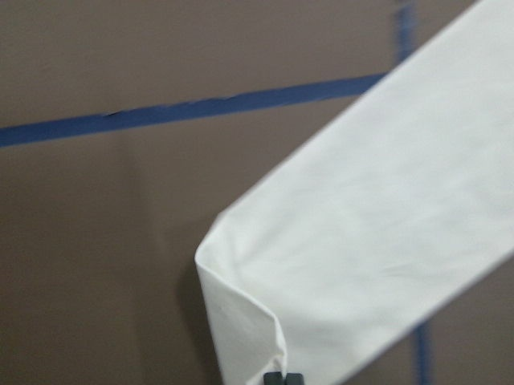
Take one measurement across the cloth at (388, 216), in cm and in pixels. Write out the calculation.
Physical size ≈ 13.2 cm
Endpoints: (319, 132), (454, 297)
Size in the image = √((454 - 319)² + (297 - 132)²) = 213 px
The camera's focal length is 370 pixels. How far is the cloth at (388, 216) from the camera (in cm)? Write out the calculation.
Distance from the camera = focal length · physical size / size in the image = 370 · 13.2 / 213 = 22.9 cm
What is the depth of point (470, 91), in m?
0.222
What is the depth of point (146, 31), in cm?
19.9
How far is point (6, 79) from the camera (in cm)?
19.3
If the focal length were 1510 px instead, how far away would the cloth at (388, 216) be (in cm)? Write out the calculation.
Distance from the camera = focal length · physical size / size in the image = 1510 · 13.2 / 213 = 93.6 cm
